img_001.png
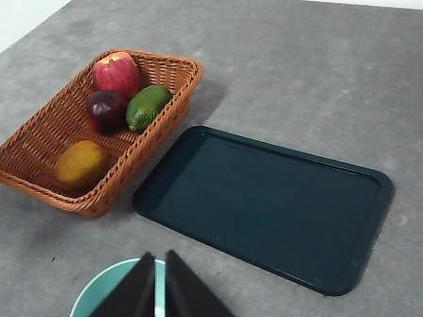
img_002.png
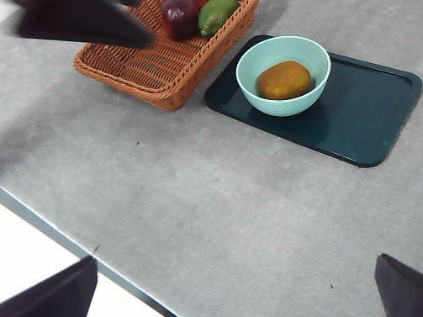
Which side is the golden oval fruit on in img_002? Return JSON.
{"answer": "right"}

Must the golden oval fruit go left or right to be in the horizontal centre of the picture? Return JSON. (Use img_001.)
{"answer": "right"}

